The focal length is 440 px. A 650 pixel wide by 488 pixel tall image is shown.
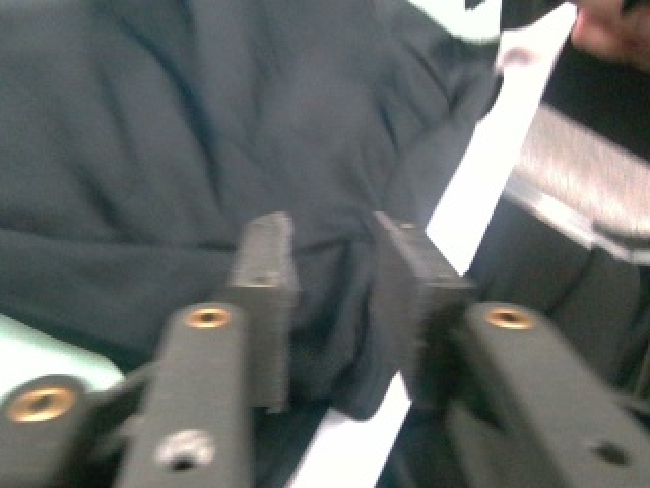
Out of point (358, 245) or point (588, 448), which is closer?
point (588, 448)

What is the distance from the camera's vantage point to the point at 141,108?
0.409 ft

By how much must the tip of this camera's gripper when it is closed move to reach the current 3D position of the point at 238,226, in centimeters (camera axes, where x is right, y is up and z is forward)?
(-2.3, 0.7, 0.6)

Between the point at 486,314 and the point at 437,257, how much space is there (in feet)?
0.06

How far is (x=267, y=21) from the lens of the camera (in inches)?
7.02

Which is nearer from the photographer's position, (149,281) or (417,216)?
(149,281)

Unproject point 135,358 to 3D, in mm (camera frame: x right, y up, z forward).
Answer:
(-41, -25, 91)

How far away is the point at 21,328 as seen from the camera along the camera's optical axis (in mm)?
104

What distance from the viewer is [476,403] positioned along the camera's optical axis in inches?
2.91

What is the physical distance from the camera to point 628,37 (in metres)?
0.25

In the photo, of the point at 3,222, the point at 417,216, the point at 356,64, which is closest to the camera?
the point at 3,222

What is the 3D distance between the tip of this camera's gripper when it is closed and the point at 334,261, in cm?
1.4

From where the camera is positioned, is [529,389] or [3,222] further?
[3,222]

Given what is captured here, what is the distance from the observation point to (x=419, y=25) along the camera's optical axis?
0.740ft

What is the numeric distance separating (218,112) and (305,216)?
1.88 inches

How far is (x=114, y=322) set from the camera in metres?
0.09

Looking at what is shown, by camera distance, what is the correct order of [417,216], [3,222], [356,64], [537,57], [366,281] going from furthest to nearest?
[537,57] → [356,64] → [417,216] → [366,281] → [3,222]

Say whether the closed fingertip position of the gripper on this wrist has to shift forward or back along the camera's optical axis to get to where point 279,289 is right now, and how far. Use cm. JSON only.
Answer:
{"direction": "back", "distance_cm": 3.6}

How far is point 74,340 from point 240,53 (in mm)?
119

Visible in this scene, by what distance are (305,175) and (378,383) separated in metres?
0.07

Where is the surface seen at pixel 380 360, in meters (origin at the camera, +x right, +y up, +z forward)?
(0.014, -0.030, 0.114)

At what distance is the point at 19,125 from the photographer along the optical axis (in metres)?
0.10

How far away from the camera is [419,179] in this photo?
17.7cm

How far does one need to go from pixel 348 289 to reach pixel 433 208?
71mm

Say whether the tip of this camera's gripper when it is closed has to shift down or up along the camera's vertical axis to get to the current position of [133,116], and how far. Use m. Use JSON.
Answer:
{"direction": "up", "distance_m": 0.039}

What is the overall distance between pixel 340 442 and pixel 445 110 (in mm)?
150

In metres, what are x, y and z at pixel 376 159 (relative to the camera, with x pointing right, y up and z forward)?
(0.019, 0.032, 0.170)
